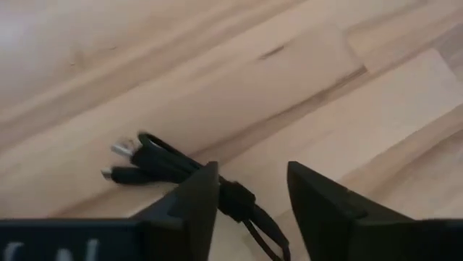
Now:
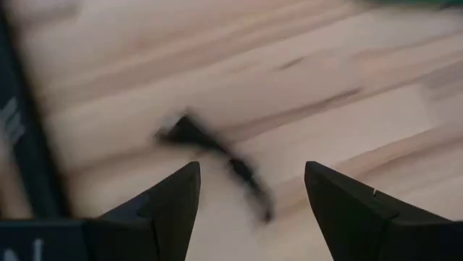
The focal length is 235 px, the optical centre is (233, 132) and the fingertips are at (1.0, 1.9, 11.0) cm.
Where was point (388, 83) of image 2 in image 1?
[391, 58]
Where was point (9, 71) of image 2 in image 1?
out of view
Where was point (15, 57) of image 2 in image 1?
out of view
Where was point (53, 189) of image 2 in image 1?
out of view
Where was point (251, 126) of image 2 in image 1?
[235, 140]
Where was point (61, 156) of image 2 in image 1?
out of view
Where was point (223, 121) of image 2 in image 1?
[195, 141]
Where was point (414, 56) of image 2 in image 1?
[412, 22]
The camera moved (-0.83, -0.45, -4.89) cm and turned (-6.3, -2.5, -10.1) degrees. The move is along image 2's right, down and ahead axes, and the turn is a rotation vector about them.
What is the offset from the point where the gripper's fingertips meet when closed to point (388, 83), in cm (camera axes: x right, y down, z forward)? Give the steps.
Same point in image 1: (391, 58)
Lens distortion: small
With the camera's turn undone = (391, 58) rotated by (6.3, 2.5, 10.1) degrees = (426, 58)
Parallax in x = 426 - 388 = 38 px
Pixels from centre = 426 - 233 = 193 px
Depth = (focal length * move right - pixels from centre * move ahead) / parallax = (235 * (-0.83) - 193 * (-4.89)) / 38 = (-195.05 - (-943.77)) / 38 = 748.72 / 38 = 19.7 cm
Right of the camera ~ 13.2 cm
Down from the camera ~ -4.2 cm
From the fingertips = (right, down, depth) - fingertips = (13.2, -4.2, 19.7) - (1.0, 1.9, 11.0) = (12.2, -6.1, 8.7) cm
Is that point where the fingertips would close? no
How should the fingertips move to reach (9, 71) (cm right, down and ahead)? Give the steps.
Same point in image 1: out of view, so can't triangulate
Estimated depth ~ 17.9 cm
Right of the camera ~ -17.3 cm
Down from the camera ~ -4.7 cm
From the fingertips = (right, down, depth) - fingertips = (-17.3, -4.7, 17.9) - (1.0, 1.9, 11.0) = (-18.3, -6.6, 6.9) cm
Is that point where the fingertips would close? no
